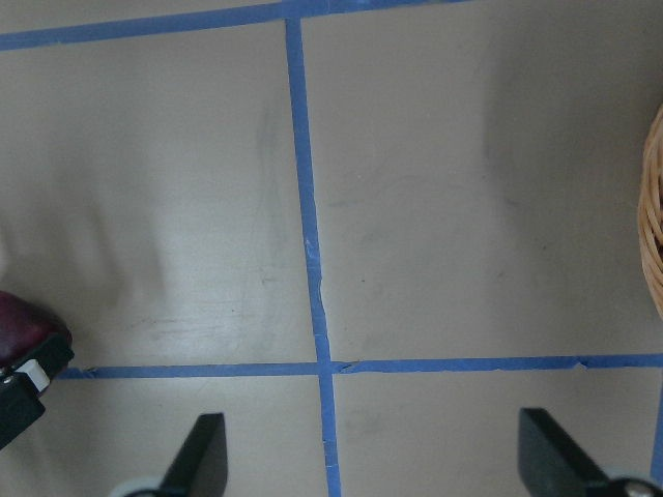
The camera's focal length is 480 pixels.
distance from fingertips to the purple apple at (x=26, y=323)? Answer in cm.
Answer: Estimated at 29.4 centimeters.
